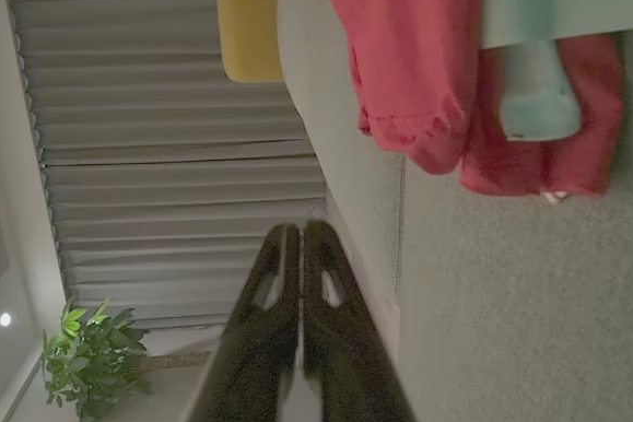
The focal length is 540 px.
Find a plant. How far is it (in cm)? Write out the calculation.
Location: (93, 352)
Endpoints: (46, 372), (137, 365)
Span in the image = √((137 − 46)² + (372 − 365)²) = 91 px
Real span ≈ 56.0 cm
Distance from the camera = focal length × real span / span in the image = 540 × 56.0 / 91 = 332.3 cm
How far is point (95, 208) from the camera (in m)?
3.95
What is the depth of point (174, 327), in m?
4.30
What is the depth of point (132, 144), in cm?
380.6
